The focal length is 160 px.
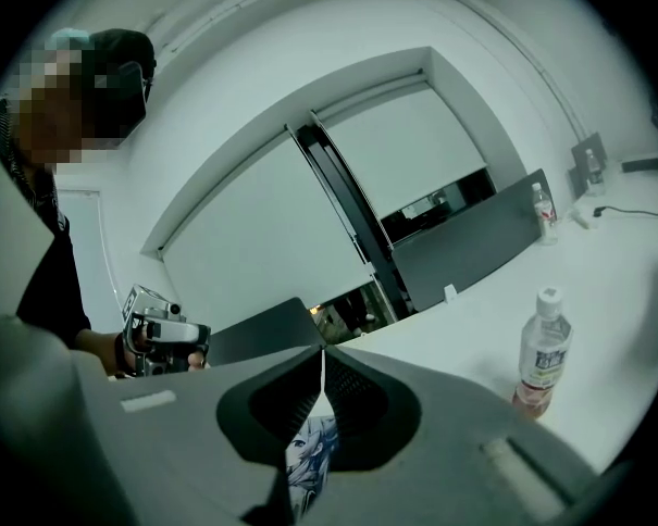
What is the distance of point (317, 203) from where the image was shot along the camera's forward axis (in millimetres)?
701

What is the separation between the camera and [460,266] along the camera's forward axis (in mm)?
461

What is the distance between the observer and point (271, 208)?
735 mm

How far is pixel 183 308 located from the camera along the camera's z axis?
0.941m

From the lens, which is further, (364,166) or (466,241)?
(364,166)

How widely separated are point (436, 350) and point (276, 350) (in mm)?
596

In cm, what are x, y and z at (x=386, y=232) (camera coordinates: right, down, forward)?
(26.1, -14.1, 71.8)

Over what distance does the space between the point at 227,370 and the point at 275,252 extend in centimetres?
73.5

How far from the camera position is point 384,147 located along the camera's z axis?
66.5 cm

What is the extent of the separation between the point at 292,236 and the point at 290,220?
0.247 feet

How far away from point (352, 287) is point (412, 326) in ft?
1.026

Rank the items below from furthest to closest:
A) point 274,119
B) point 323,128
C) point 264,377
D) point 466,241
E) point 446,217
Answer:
point 446,217, point 323,128, point 274,119, point 466,241, point 264,377

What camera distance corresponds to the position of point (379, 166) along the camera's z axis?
68.5 cm

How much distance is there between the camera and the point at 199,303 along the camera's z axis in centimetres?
90.0

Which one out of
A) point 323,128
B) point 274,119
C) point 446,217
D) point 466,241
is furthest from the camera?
point 446,217

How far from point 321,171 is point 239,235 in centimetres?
53.0

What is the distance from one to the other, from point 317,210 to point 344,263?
26.5 cm

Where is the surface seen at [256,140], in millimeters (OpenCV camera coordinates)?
(-355, -608, 661)

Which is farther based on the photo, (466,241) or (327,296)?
(327,296)

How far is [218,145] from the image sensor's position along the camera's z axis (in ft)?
1.890

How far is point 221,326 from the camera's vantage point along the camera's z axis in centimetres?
89.2

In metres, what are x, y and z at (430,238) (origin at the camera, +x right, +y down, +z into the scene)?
(0.312, -0.076, 0.462)

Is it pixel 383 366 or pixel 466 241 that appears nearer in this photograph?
pixel 383 366
